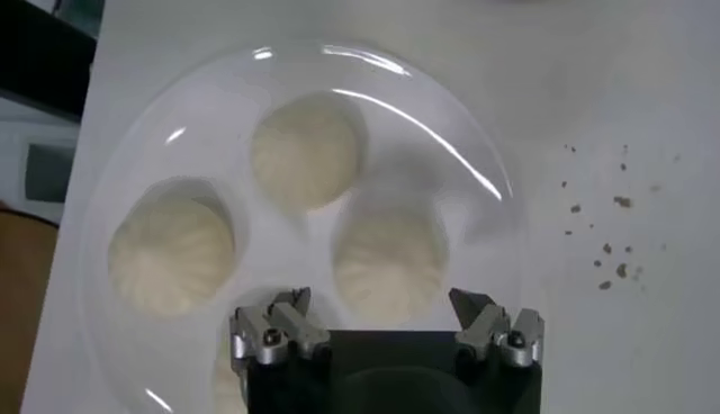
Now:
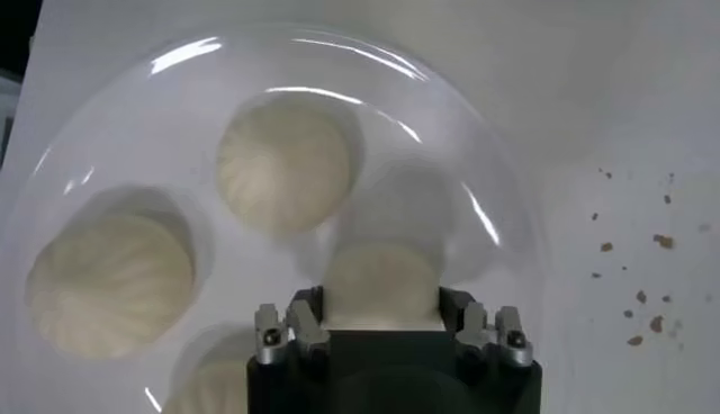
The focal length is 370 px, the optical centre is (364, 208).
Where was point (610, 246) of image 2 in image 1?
[578, 208]
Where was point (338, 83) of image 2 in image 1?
[346, 85]
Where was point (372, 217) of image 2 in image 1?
[380, 193]
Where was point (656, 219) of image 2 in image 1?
[615, 183]
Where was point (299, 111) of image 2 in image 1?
[316, 109]
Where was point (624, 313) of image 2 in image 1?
[594, 262]
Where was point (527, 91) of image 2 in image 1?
[501, 84]
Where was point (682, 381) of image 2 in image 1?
[644, 317]
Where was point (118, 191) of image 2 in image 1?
[171, 181]
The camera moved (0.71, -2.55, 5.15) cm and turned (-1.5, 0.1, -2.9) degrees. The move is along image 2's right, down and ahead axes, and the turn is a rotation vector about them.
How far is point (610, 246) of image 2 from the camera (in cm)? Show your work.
Same point in image 1: (578, 208)
Lens distortion: small
Corrected for the turn = (578, 208) rotated by (1.5, -0.1, 2.9) degrees = (577, 209)
Parallax in y = 209 - 246 = -37 px
Pixels from centre = 209 - 208 = 1 px
Depth = (focal length * move down - pixels from centre * move ahead) / parallax = (370 * (-2.55) - 1 * 5.15) / (-37) = (-943.5 - 5.15) / (-37) = -948.65 / (-37) = 25.6 cm
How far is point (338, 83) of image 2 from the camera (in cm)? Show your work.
Same point in image 1: (346, 85)
Lens distortion: small
Corrected for the turn = (346, 85) rotated by (1.5, -0.1, 2.9) degrees = (352, 73)
Parallax in x = 352 - 338 = 14 px
Pixels from centre = 352 - 364 = -12 px
Depth = (focal length * move right - pixels from centre * move ahead) / parallax = (370 * 0.71 - (-12) * 5.15) / 14 = (262.7 - (-61.8)) / 14 = 324.5 / 14 = 23.2 cm
